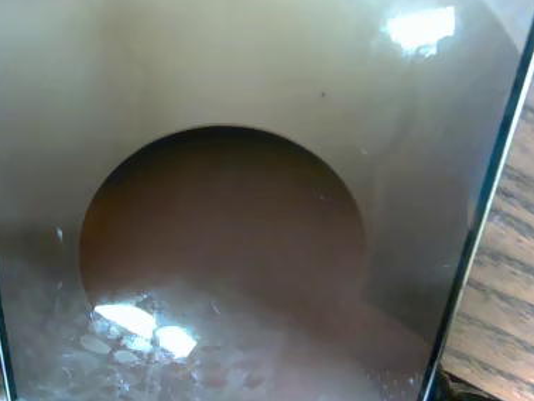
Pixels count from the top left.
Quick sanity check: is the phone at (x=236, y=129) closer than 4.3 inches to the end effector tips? yes
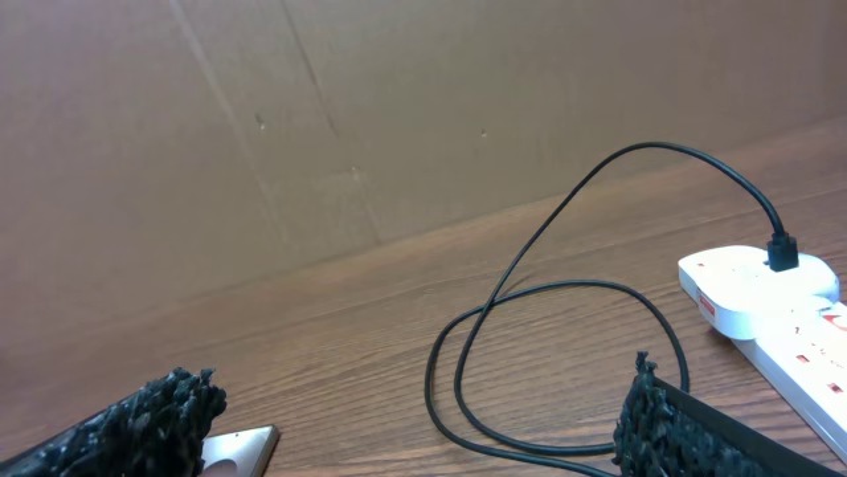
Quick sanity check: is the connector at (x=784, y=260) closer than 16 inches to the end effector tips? yes
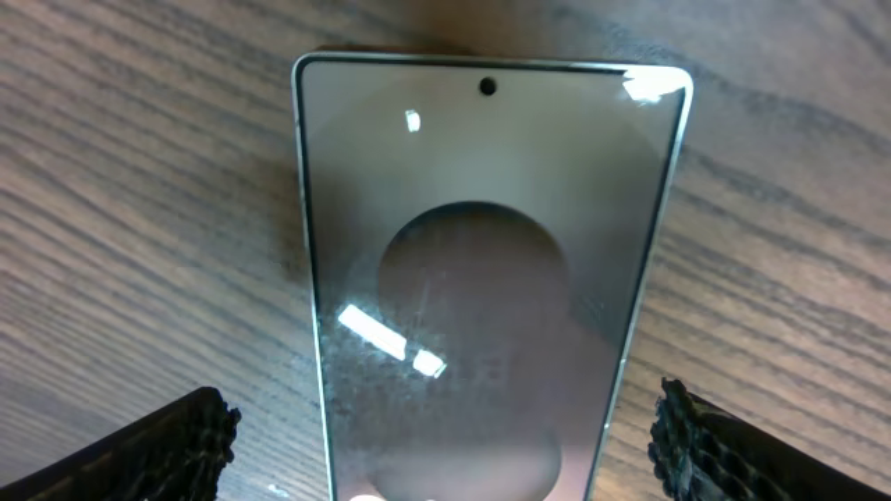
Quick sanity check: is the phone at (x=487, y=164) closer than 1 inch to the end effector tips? no
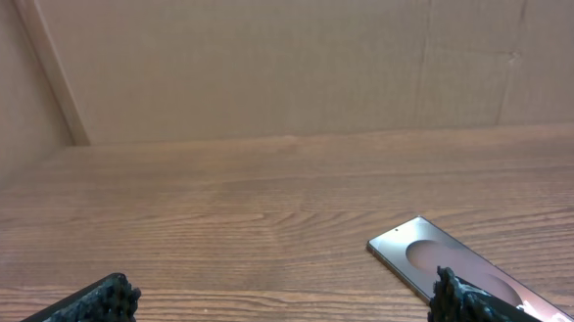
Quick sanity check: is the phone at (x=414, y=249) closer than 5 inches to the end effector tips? no
